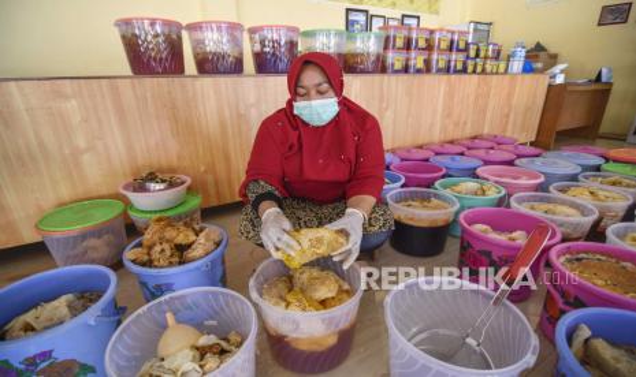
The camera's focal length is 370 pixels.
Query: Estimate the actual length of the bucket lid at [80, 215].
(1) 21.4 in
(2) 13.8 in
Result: 2
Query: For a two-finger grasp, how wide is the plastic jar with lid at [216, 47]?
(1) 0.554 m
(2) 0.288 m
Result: 2
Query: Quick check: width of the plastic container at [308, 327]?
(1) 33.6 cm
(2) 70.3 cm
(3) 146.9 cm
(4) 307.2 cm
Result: 1
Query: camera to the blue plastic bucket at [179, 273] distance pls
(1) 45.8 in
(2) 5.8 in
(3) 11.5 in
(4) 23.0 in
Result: 1
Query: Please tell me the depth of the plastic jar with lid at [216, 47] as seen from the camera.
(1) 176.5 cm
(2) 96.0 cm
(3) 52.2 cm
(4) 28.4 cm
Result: 1
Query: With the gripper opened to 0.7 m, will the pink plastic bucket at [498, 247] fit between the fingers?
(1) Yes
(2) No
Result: 1
